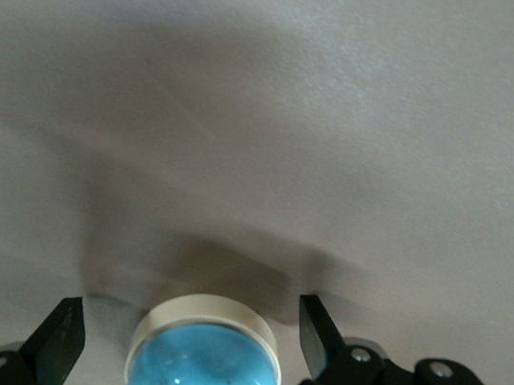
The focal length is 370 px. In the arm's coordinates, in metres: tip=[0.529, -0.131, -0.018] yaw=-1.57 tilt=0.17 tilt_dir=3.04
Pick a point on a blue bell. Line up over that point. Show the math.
Blue bell: at (203, 358)
Where the gripper would land: (191, 302)
Gap right in the image ≈ 0.007 m
Gap up in the image ≈ 0.003 m
Image right, in the arm's axes = (cos(yaw), sin(yaw)) = (cos(-1.57), sin(-1.57)) = (0.001, -1.000)
Image up, in the arm's axes = (-sin(yaw), cos(yaw)) = (1.000, 0.001)
Move = gap right * image right + gap up * image up = 0.007 * (0.001, -1.000) + 0.003 * (1.000, 0.001) = (0.003, -0.007) m
Goal = tip + move = (0.529, -0.131) + (0.003, -0.007) = (0.532, -0.138) m
Distance to move = sqrt(0.003^2 + (-0.007)^2) = 0.008 m
Lined up before moving (within 0.02 m)? 0.008 < 0.02, so yes
